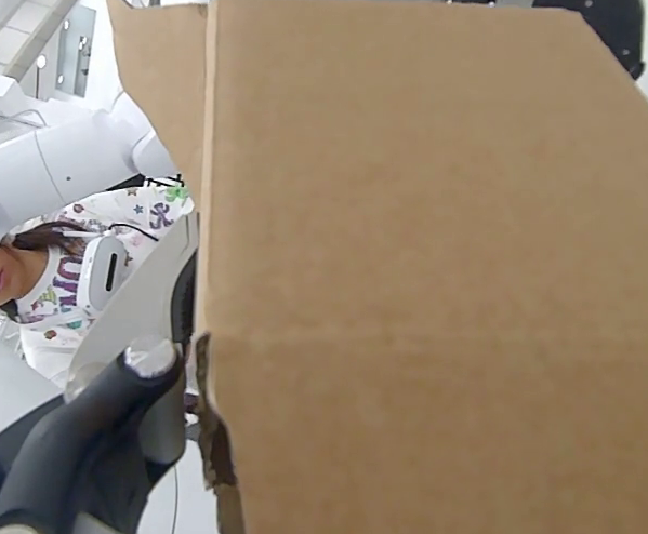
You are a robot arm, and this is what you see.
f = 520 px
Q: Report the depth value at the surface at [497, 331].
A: 6.5 cm
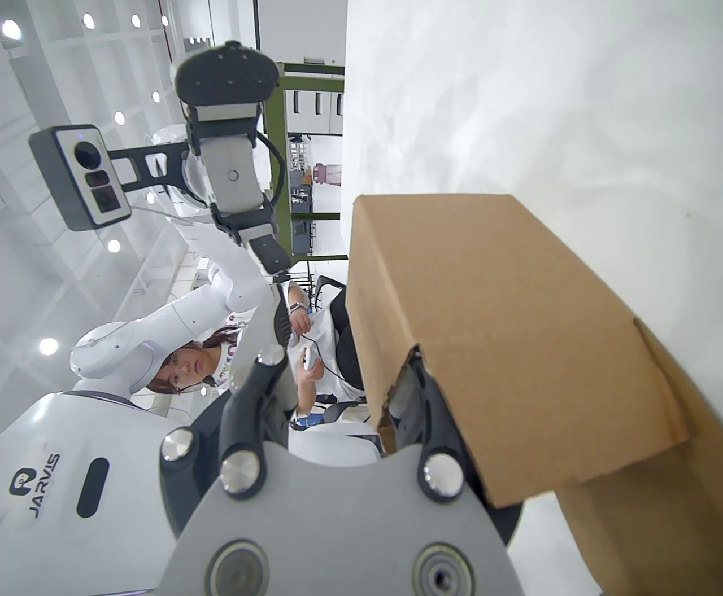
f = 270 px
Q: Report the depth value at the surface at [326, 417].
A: 83.1 cm
